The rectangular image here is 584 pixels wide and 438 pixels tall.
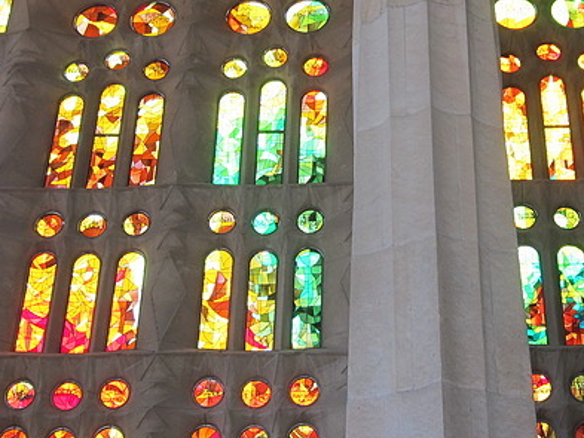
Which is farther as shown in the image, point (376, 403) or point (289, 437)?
point (289, 437)

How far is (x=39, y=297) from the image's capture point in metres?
17.4

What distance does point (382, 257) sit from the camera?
289 inches

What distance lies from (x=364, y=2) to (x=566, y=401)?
347 inches

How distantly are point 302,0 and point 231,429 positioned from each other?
7.74 m

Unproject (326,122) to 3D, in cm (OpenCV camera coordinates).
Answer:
(56, -159, 1842)

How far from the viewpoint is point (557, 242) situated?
1692 centimetres

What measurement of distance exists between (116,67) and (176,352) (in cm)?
560

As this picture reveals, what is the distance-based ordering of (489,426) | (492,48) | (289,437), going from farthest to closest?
(289,437) → (492,48) → (489,426)

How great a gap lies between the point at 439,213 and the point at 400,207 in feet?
0.90

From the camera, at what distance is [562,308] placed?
54.1 feet

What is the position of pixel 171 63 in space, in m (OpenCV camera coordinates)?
(-2.02, -2.63, 19.08)

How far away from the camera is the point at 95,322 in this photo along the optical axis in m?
17.0

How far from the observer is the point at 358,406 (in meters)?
6.91

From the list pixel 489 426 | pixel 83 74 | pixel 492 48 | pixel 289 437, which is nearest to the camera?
pixel 489 426

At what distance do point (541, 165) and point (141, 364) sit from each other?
690 centimetres

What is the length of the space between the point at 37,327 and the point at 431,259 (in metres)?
11.1

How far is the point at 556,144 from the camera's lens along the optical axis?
18.0 metres

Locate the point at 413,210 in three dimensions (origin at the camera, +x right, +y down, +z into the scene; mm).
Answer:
(805, -58, 7381)

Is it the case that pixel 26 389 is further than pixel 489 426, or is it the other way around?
pixel 26 389

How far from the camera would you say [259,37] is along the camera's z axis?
1926 centimetres

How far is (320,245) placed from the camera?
1720 centimetres
